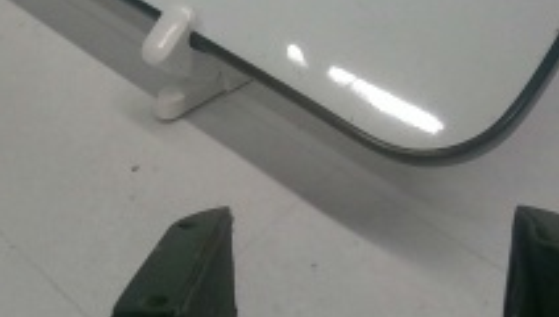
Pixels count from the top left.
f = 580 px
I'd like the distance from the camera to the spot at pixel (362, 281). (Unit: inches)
About 6.6 inches from the camera.
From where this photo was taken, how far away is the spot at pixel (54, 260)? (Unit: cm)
It's 17.2 centimeters away.
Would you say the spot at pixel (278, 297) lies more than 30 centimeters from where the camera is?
No.
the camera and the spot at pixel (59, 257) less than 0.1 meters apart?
No.
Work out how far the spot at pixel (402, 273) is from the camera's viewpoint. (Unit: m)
Estimated at 0.169 meters.
